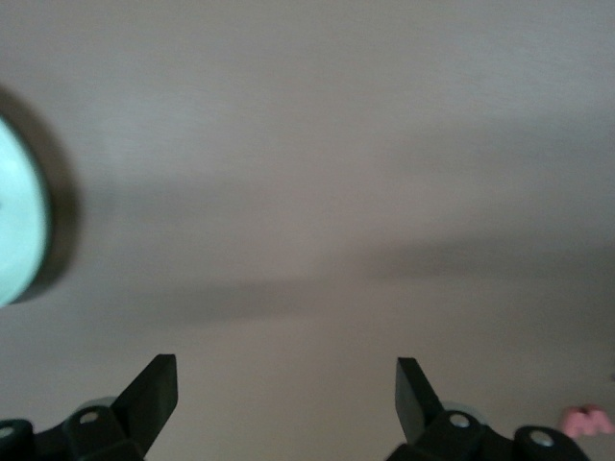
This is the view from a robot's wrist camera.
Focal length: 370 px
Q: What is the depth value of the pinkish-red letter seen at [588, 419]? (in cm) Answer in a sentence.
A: From where the picture was taken, the pinkish-red letter seen at [588, 419] is about 31.3 centimetres away.
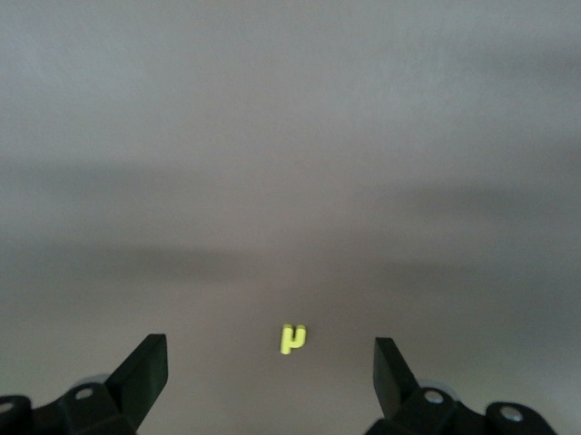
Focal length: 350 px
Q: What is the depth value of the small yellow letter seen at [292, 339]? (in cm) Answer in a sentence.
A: From where the picture was taken, the small yellow letter seen at [292, 339] is about 39.2 centimetres away.
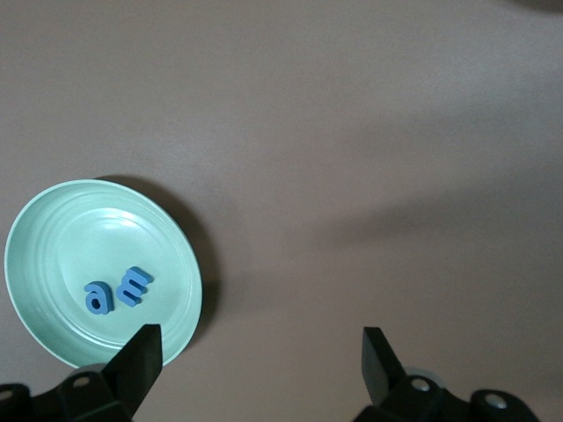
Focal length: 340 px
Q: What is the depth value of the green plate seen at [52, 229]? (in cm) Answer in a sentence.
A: From where the picture was taken, the green plate seen at [52, 229] is about 33.6 centimetres away.
